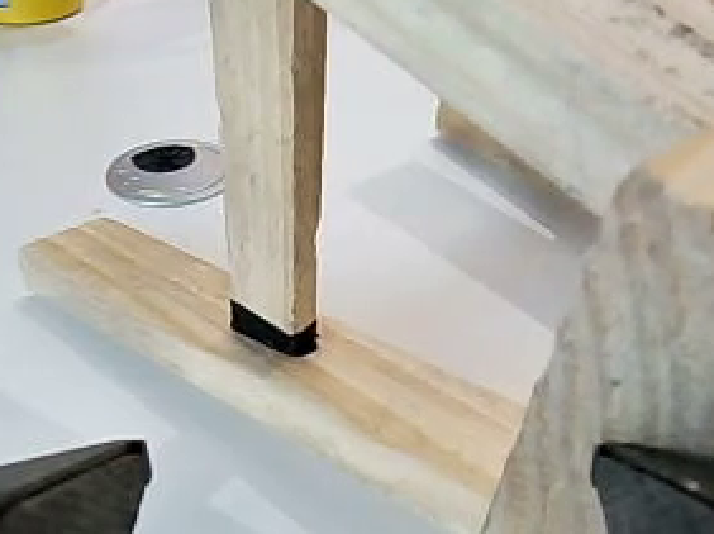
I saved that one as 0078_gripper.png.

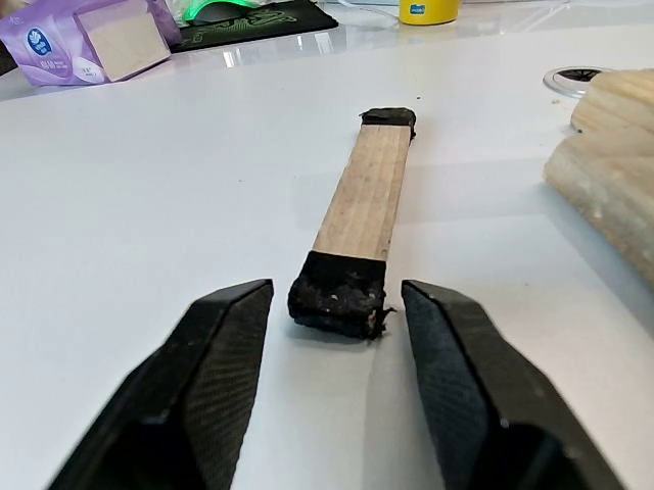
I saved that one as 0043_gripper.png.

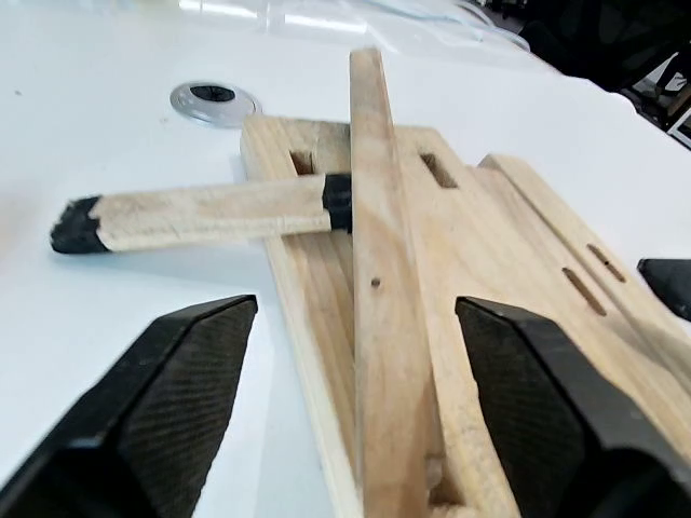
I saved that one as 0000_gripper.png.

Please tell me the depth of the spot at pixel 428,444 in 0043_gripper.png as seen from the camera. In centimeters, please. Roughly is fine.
8cm.

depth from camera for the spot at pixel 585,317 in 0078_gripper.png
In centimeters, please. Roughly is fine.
9cm.

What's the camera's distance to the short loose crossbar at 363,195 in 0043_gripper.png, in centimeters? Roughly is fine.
12cm.

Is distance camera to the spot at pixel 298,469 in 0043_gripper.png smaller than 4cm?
No.

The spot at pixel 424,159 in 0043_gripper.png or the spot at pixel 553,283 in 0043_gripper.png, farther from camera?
The spot at pixel 424,159 in 0043_gripper.png.

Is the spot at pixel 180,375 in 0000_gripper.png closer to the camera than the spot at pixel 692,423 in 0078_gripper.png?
Yes.

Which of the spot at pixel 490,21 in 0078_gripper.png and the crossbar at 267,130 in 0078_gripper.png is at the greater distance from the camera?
The crossbar at 267,130 in 0078_gripper.png.

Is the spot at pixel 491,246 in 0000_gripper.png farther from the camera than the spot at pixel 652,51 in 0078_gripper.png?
Yes.

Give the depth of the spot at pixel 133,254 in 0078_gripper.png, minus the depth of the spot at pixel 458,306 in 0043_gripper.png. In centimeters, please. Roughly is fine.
21cm.

